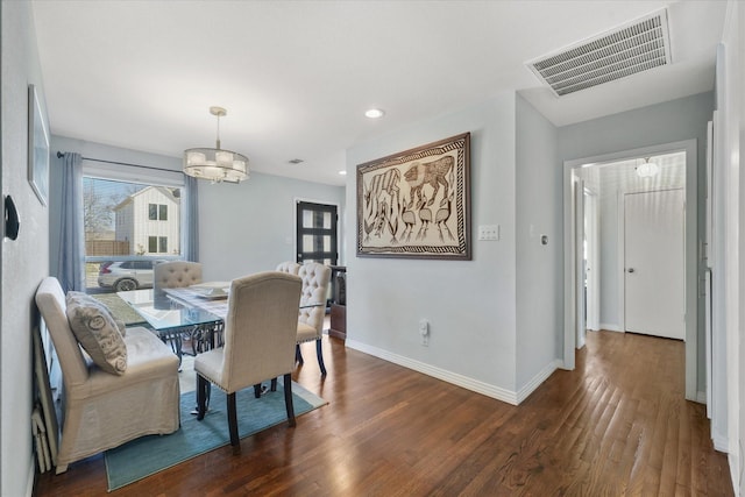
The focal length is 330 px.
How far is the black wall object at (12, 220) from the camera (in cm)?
102.2
